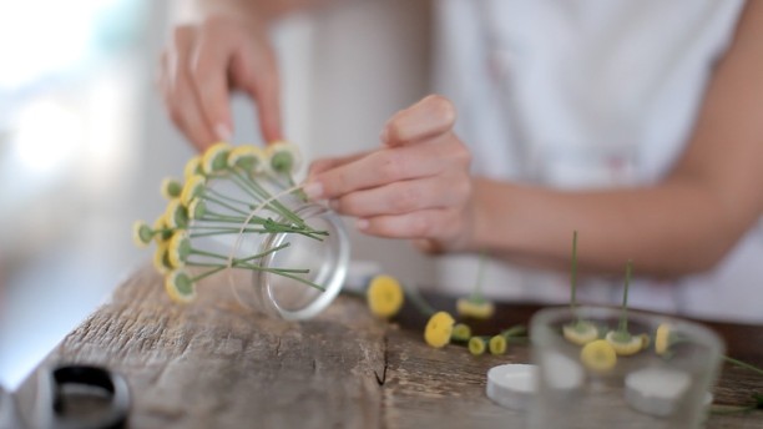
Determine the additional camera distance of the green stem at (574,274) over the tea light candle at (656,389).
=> The green stem at (574,274) is 104 millimetres farther back.
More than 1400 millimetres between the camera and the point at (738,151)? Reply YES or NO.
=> NO
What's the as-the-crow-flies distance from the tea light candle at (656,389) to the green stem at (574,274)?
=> 118 millimetres
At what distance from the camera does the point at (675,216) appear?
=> Looks like 920 millimetres.
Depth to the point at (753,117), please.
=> Close to 889 millimetres.
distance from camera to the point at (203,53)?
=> I'd estimate 902 millimetres.
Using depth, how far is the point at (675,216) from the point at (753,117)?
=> That's roughly 89 millimetres.
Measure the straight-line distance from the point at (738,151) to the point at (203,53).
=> My estimate is 386 millimetres.
